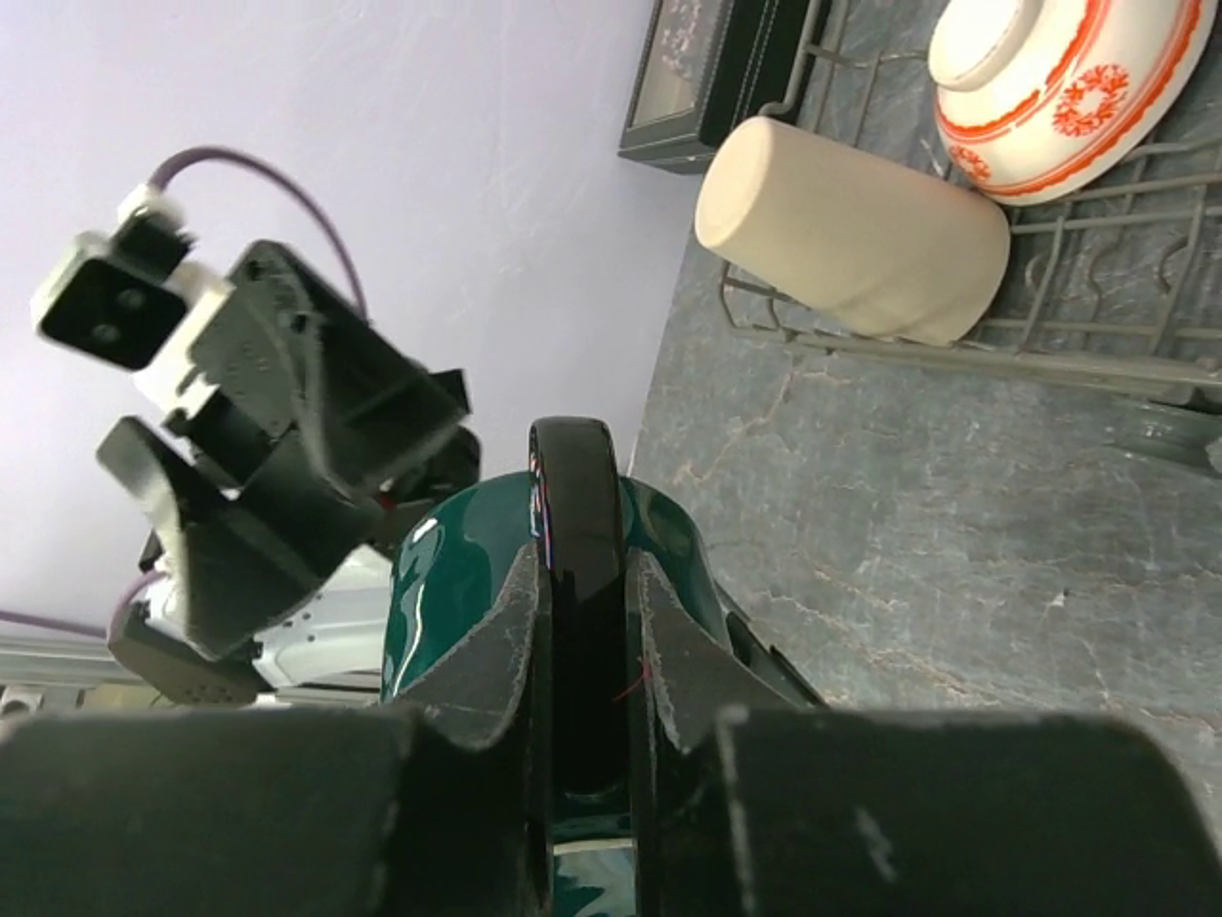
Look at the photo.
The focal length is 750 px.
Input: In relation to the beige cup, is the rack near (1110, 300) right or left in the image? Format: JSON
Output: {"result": "right"}
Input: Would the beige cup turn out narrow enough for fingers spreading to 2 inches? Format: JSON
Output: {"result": false}
